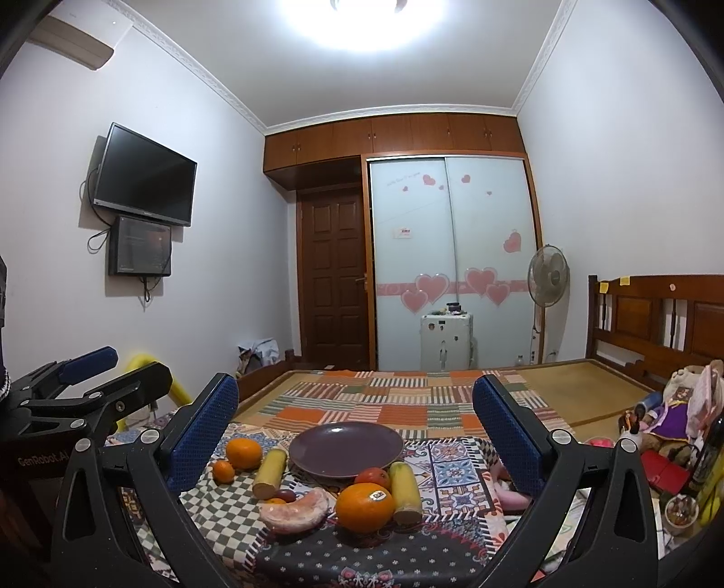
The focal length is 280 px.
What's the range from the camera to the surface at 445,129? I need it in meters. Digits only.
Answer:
2.140
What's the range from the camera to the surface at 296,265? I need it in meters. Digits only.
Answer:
3.135
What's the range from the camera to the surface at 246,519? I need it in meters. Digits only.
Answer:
0.255
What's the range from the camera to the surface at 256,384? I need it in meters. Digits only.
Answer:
1.232
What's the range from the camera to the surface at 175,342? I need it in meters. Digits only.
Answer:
1.416
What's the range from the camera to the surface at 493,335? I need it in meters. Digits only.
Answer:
2.132
